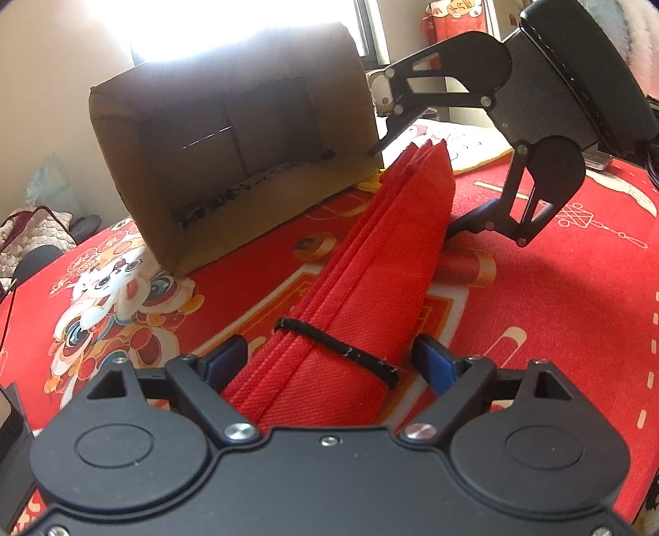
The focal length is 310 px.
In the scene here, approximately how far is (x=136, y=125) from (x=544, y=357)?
0.445 metres

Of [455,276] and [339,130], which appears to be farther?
[339,130]

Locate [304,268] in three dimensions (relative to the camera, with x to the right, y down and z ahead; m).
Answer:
(-0.020, 0.000, 0.256)

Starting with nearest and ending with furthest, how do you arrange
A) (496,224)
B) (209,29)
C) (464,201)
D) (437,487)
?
1. (437,487)
2. (496,224)
3. (464,201)
4. (209,29)

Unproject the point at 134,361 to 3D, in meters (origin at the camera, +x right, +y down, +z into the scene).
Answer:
(-0.155, 0.073, 0.203)

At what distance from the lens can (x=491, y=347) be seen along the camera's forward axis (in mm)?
152

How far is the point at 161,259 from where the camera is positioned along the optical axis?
0.930ft

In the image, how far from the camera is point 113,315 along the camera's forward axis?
0.870 ft

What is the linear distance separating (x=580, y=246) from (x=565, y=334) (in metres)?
0.109

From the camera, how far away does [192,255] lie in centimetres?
31.7

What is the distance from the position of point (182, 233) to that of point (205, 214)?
0.148ft

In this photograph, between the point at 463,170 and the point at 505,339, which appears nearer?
the point at 505,339

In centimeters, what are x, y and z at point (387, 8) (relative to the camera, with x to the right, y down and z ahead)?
(37.4, -167.5, 142.1)

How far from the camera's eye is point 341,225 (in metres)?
0.307

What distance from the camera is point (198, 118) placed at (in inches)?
13.41

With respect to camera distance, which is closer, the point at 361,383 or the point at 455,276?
the point at 361,383

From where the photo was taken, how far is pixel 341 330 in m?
0.134

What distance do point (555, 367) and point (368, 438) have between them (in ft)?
0.229

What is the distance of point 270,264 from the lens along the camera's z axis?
0.898 feet

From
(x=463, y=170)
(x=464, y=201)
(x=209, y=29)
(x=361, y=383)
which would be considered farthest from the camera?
(x=209, y=29)

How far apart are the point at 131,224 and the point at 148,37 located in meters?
1.240

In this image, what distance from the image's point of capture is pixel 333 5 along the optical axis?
1.398 metres

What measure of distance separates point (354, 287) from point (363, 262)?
0.016m
